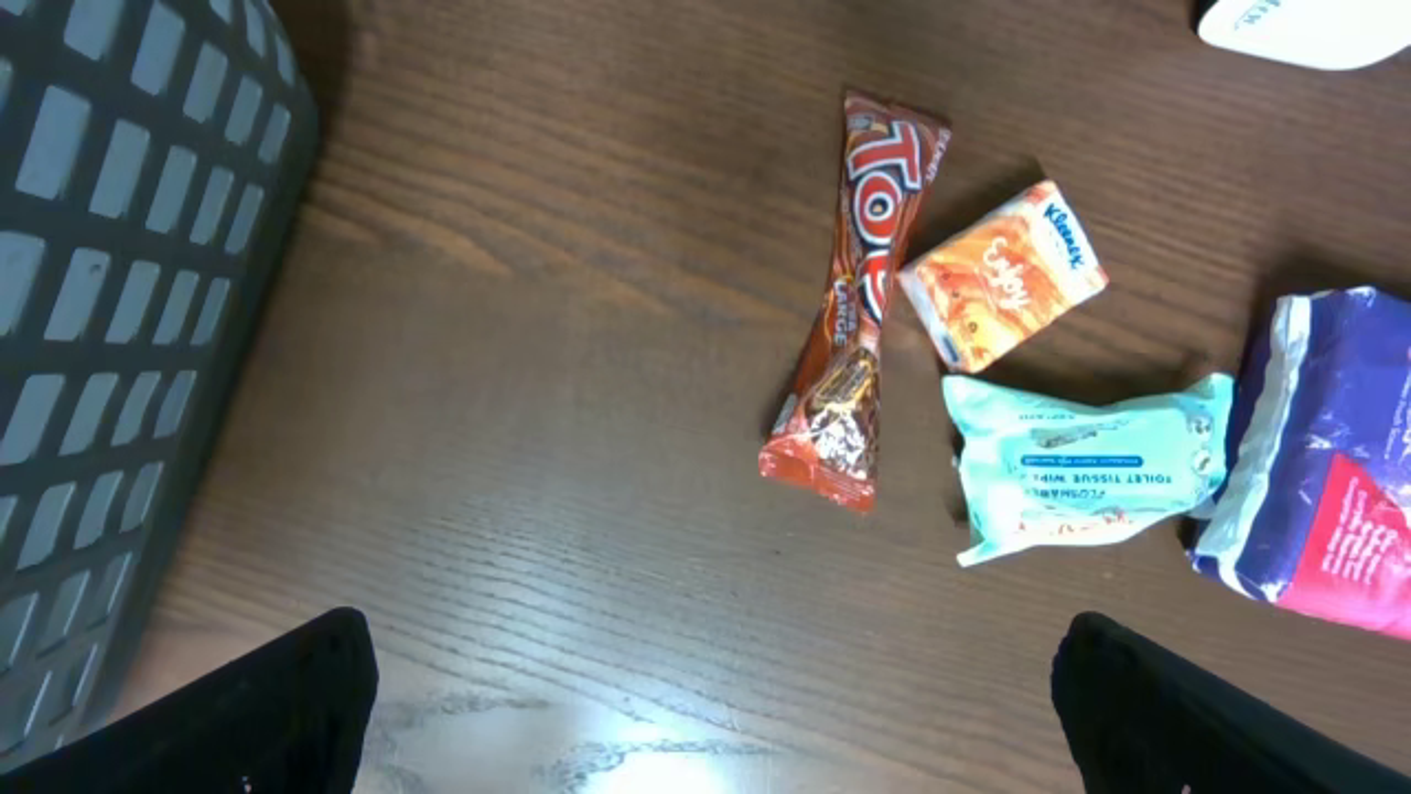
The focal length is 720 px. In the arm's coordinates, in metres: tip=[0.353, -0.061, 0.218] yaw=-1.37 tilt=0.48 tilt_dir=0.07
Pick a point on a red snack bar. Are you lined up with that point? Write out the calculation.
Red snack bar: at (821, 448)
Going straight down, the gripper lands at: (673, 481)
Gap right in the picture ~ 0.060 m
Gap up in the picture ~ 0.016 m
Picture right, in the arm's axes = (cos(yaw), sin(yaw)) = (cos(-1.37), sin(-1.37)) = (0.199, -0.980)
Picture up, in the arm's axes = (-sin(yaw), cos(yaw)) = (0.980, 0.199)
Move = gap right * picture right + gap up * picture up = 0.060 * (0.199, -0.980) + 0.016 * (0.980, 0.199) = (0.028, -0.056) m
New position = tip + move = (0.353, -0.061) + (0.028, -0.056) = (0.381, -0.117) m
Length of the move = sqrt(0.028**2 + (-0.056)**2) = 0.063 m
Lined up (within 0.02 m)? 0.063 >= 0.02, so no
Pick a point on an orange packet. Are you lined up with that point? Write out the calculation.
Orange packet: at (1010, 272)
Going straight down, the gripper lands at: (673, 481)
Gap right in the picture ~ 0.139 m
Gap up in the picture ~ 0.091 m
Picture right, in the arm's axes = (cos(yaw), sin(yaw)) = (cos(-1.37), sin(-1.37)) = (0.199, -0.980)
Picture up, in the arm's axes = (-sin(yaw), cos(yaw)) = (0.980, 0.199)
Move = gap right * picture right + gap up * picture up = 0.139 * (0.199, -0.980) + 0.091 * (0.980, 0.199) = (0.117, -0.118) m
New position = tip + move = (0.353, -0.061) + (0.117, -0.118) = (0.470, -0.179) m
Length of the move = sqrt(0.117**2 + (-0.118)**2) = 0.166 m
Lined up (within 0.02 m)? 0.166 >= 0.02, so no
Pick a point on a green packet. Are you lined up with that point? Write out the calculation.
Green packet: at (1081, 473)
Going straight down, the gripper lands at: (673, 481)
Gap right in the picture ~ 0.164 m
Gap up in the picture ~ 0.008 m
Picture right, in the arm's axes = (cos(yaw), sin(yaw)) = (cos(-1.37), sin(-1.37)) = (0.199, -0.980)
Picture up, in the arm's axes = (-sin(yaw), cos(yaw)) = (0.980, 0.199)
Move = gap right * picture right + gap up * picture up = 0.164 * (0.199, -0.980) + 0.008 * (0.980, 0.199) = (0.040, -0.159) m
New position = tip + move = (0.353, -0.061) + (0.040, -0.159) = (0.393, -0.220) m
Length of the move = sqrt(0.040**2 + (-0.159)**2) = 0.164 m
Lined up (within 0.02 m)? 0.164 >= 0.02, so no
